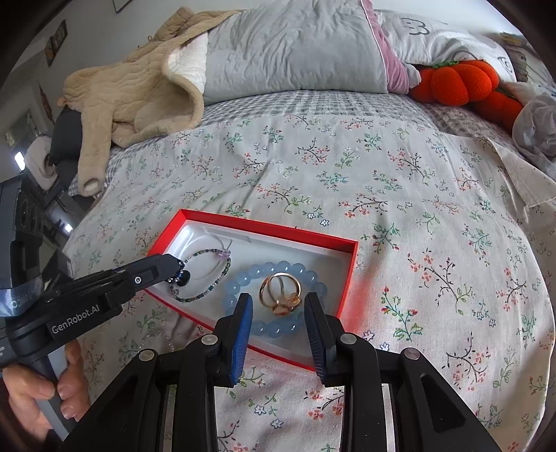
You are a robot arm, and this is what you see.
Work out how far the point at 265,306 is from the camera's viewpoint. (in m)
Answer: Approximately 0.143m.
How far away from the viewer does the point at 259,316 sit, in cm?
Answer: The camera is 14.5cm from the point at 259,316.
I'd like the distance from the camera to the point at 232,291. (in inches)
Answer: It's roughly 6.3in from the lens.
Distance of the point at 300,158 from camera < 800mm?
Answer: Yep
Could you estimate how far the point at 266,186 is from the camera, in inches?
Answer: That's 11.7in.
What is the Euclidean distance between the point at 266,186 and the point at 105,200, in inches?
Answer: My estimate is 19.9in.
